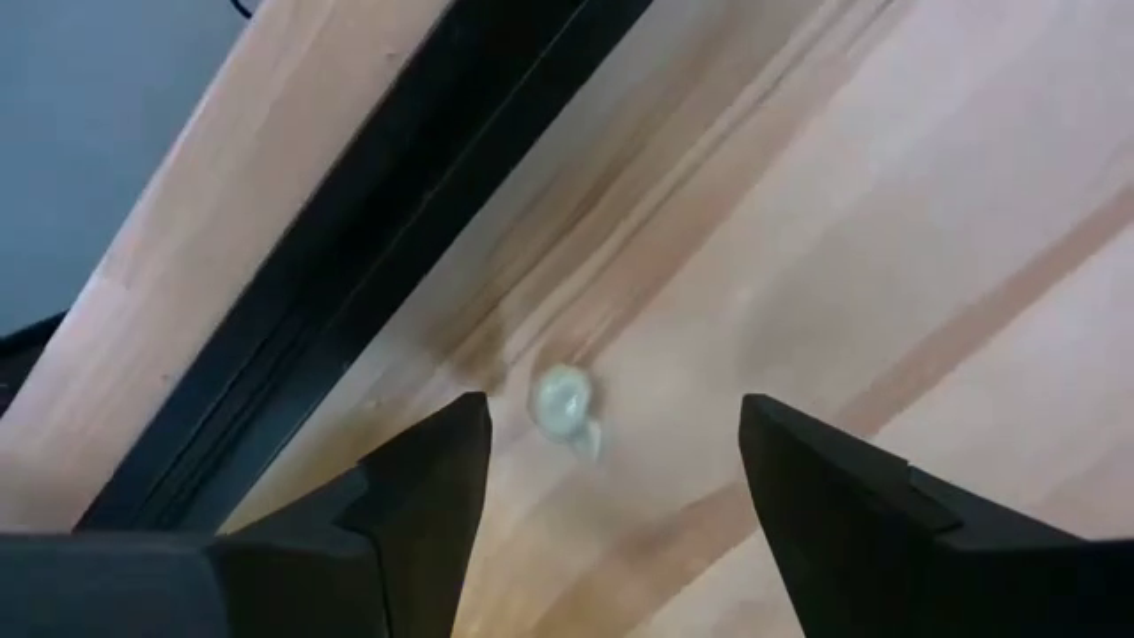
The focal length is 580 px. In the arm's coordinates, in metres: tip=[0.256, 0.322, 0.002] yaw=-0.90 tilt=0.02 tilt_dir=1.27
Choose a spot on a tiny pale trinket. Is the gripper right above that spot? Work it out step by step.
Tiny pale trinket: pixel (564, 406)
Spot straight below the gripper: (621, 407)
Error right in the image ≈ -0.011 m
Error up in the image ≈ 0.000 m
Image right, in the arm's axes = (cos(yaw), sin(yaw)) = (cos(-0.90), sin(-0.90)) = (0.622, -0.783)
Image up, in the arm's axes = (-sin(yaw), cos(yaw)) = (0.783, 0.622)
Move = error right * image right + error up * image up = -0.011 * (0.622, -0.783) + 0.000 * (0.783, 0.622) = (-0.007, 0.009) m
Target = tip + move = (0.256, 0.322) + (-0.007, 0.009) = (0.249, 0.331) m
Length of the move = sqrt((-0.007)^2 + 0.009^2) = 0.011 m
Lined up (within 0.02 m)? 0.011 < 0.02, so yes
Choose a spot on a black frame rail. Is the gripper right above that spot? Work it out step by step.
Black frame rail: pixel (410, 213)
Spot straight below the gripper: (621, 407)
Error right in the image ≈ -0.036 m
Error up in the image ≈ 0.040 m
Image right, in the arm's axes = (cos(yaw), sin(yaw)) = (cos(-0.90), sin(-0.90)) = (0.622, -0.783)
Image up, in the arm's axes = (-sin(yaw), cos(yaw)) = (0.783, 0.622)
Move = error right * image right + error up * image up = -0.036 * (0.622, -0.783) + 0.040 * (0.783, 0.622) = (0.009, 0.053) m
Target = tip + move = (0.256, 0.322) + (0.009, 0.053) = (0.265, 0.375) m
Length of the move = sqrt(0.009^2 + 0.053^2) = 0.054 m
Lined up (within 0.02 m)? 0.054 >= 0.02, so no
